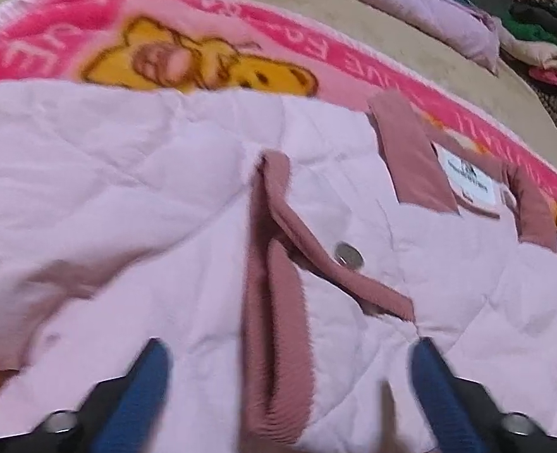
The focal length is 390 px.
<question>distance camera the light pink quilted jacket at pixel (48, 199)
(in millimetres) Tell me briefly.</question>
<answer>I'd say 145 millimetres.</answer>
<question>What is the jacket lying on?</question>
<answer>A blanket with a cartoon print</answer>
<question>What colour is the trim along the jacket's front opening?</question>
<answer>The trim is a dusty reddish pink.</answer>
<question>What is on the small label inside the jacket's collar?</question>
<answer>Dark printed writing</answer>
